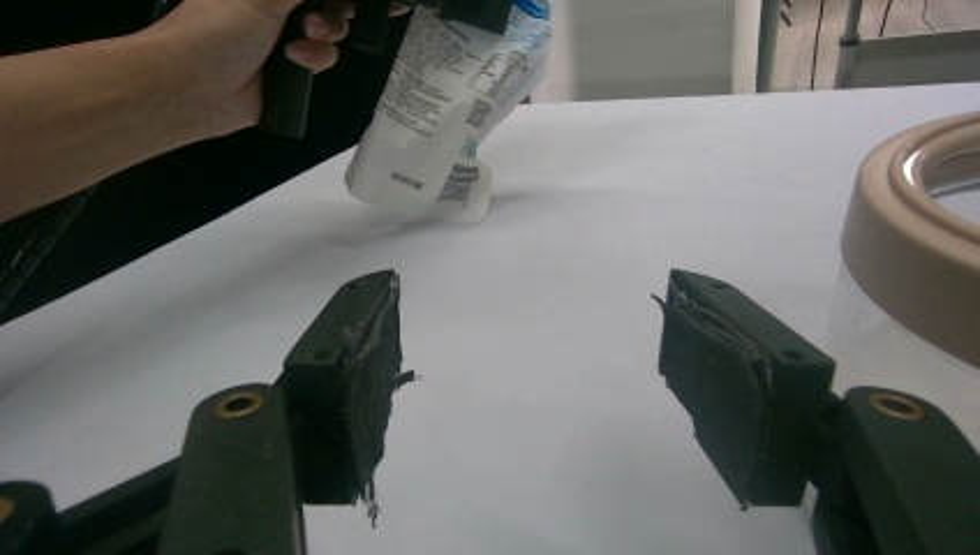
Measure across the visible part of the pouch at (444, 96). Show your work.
True size ≈ 7.0 cm
Endpoints: (389, 75), (501, 119)
Size in the image = √((501 - 389)² + (119 - 75)²) = 120 px
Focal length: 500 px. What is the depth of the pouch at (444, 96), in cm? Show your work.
Distance = focal length · true size / size in the image = 500 · 7.0 / 120 = 29.2 cm
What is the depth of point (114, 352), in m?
0.270
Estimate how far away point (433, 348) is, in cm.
22.5
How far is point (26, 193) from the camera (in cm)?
23.4
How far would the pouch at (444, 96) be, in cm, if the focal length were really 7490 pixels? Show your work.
Distance = focal length · true size / size in the image = 7490 · 7.0 / 120 = 436.9 cm
